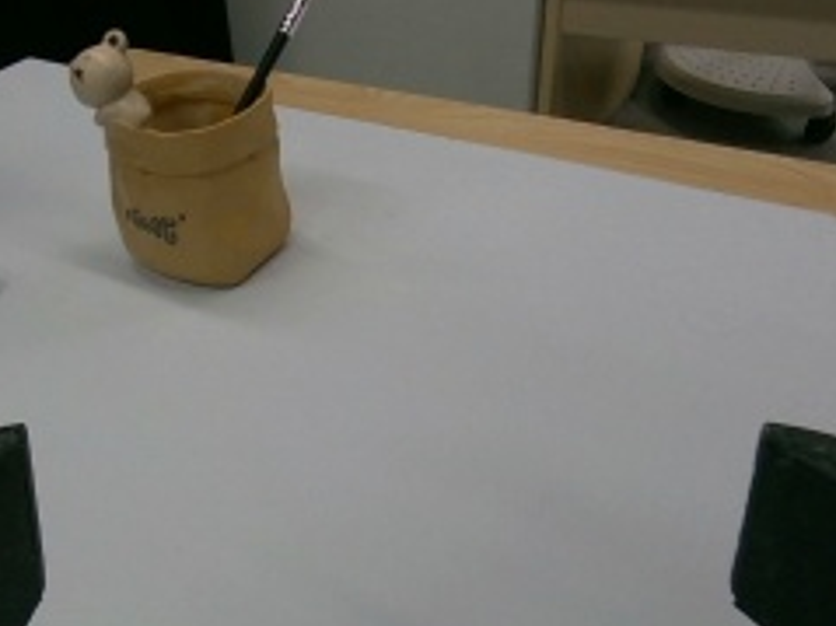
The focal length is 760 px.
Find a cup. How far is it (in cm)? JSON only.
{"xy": [197, 187], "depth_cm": 32.3}
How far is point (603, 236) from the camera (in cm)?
35.9
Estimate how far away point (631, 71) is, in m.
1.831
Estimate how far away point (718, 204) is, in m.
0.369
